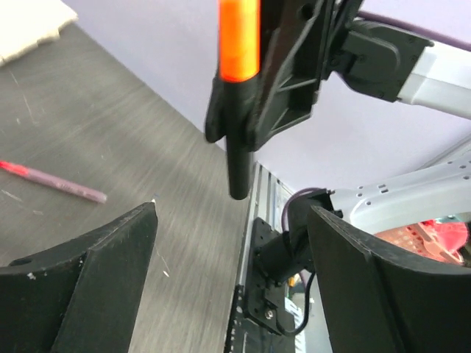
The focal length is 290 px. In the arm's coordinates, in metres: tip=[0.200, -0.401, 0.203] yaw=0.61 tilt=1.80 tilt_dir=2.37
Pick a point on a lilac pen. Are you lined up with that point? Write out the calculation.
Lilac pen: pixel (32, 174)
Where the gripper would land if lowered vertically: (84, 347)
Gap right in the picture ≈ -0.117 m
Gap up in the picture ≈ 0.124 m
Picture right, in the arm's axes = (cos(yaw), sin(yaw)) = (cos(0.61), sin(0.61)) = (0.820, 0.573)
Picture up, in the arm's axes = (-sin(yaw), cos(yaw)) = (-0.573, 0.820)
Move = gap right × picture right + gap up × picture up = -0.117 × (0.820, 0.573) + 0.124 × (-0.573, 0.820) = (-0.167, 0.035) m
Target = tip + move = (0.200, -0.401) + (-0.167, 0.035) = (0.033, -0.366) m
Length of the move = √((-0.167)² + 0.035²) = 0.171 m
Lined up (within 0.02 m)? 0.171 ≥ 0.02, so no
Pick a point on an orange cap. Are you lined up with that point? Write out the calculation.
Orange cap: pixel (239, 15)
Where the gripper would land if lowered vertically: (84, 347)
Gap right in the picture ≈ -0.053 m (as if seen from straight overhead; perspective puts the point's pixel right of the landing spot)
Gap up in the picture ≈ 0.014 m
Picture right, in the arm's axes = (cos(yaw), sin(yaw)) = (cos(0.61), sin(0.61)) = (0.820, 0.573)
Picture up, in the arm's axes = (-sin(yaw), cos(yaw)) = (-0.573, 0.820)
Move = gap right × picture right + gap up × picture up = -0.053 × (0.820, 0.573) + 0.014 × (-0.573, 0.820) = (-0.051, -0.019) m
Target = tip + move = (0.200, -0.401) + (-0.051, -0.019) = (0.149, -0.420) m
Length of the move = √((-0.051)² + (-0.019)²) = 0.054 m
Lined up (within 0.02 m)? 0.054 ≥ 0.02, so no
